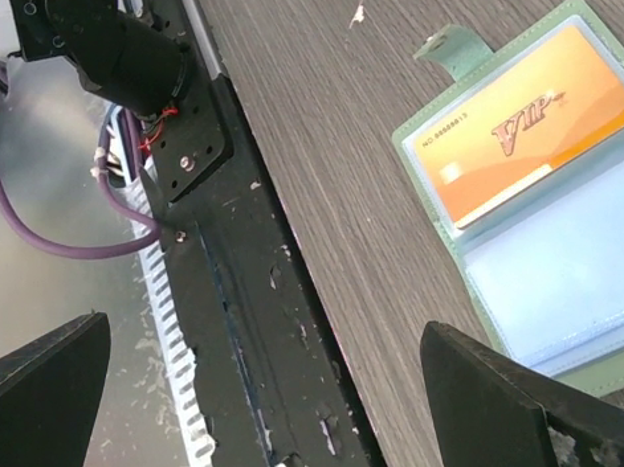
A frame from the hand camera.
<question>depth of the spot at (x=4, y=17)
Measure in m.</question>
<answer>The camera is separated from the spot at (x=4, y=17) by 0.328 meters.</answer>
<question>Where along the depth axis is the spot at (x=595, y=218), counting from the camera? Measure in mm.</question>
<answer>The spot at (x=595, y=218) sits 233 millimeters from the camera.</answer>
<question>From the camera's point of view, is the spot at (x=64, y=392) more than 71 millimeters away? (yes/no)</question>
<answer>yes</answer>
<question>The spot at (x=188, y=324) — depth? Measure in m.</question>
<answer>The distance between the lens and the spot at (x=188, y=324) is 0.382 meters.</answer>
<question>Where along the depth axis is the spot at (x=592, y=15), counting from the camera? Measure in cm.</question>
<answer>The camera is separated from the spot at (x=592, y=15) by 26.1 centimeters.</answer>
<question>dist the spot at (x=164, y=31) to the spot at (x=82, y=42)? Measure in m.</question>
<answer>The distance of the spot at (x=164, y=31) from the spot at (x=82, y=42) is about 0.125 meters.</answer>
